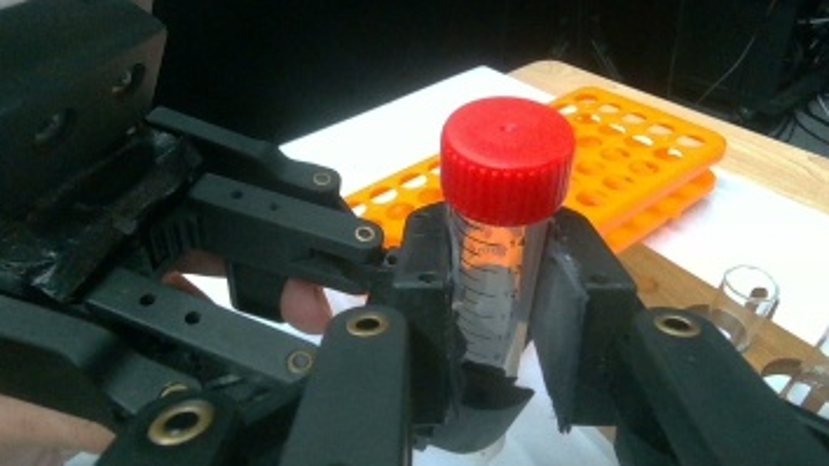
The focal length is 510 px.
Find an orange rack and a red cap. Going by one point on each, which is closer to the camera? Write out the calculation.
Orange rack: pixel (647, 153), depth ≈ 32.2 cm
Red cap: pixel (507, 155), depth ≈ 6.2 cm
Depths: 6.2 < 32.2
Closer to the camera: red cap
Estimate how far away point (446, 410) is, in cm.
8.1
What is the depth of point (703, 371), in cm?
5.9
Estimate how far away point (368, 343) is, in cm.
6.3
